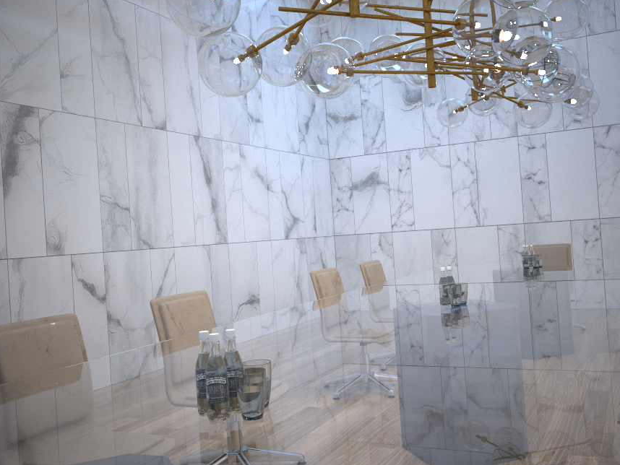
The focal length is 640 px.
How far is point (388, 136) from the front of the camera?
32.7ft

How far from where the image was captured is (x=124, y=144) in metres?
6.32

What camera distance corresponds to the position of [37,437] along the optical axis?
5.15ft

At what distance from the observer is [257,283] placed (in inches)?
327

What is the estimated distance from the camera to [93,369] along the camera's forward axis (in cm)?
241

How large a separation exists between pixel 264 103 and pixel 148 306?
3.51 meters

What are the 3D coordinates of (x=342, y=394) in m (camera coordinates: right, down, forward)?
(0.09, 0.44, 1.76)

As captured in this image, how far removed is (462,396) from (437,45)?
233cm

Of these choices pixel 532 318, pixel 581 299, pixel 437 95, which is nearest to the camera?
pixel 532 318

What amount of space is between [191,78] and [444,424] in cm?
651

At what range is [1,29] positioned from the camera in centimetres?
518

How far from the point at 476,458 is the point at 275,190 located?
776 centimetres

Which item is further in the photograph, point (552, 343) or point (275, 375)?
point (552, 343)

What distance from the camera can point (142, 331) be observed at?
6.39m

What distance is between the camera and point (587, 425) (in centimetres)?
134

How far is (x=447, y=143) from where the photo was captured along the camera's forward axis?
9524 millimetres

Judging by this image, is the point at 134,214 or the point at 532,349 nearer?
the point at 532,349

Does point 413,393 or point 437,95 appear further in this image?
point 437,95

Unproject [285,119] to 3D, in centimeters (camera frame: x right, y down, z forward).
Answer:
(-36, -163, 921)

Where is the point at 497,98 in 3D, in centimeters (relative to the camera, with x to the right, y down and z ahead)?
(145, -103, 489)

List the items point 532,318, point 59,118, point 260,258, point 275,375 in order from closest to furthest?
point 275,375
point 532,318
point 59,118
point 260,258

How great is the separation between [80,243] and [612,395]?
5.05 meters

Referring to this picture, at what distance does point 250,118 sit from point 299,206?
5.41 ft
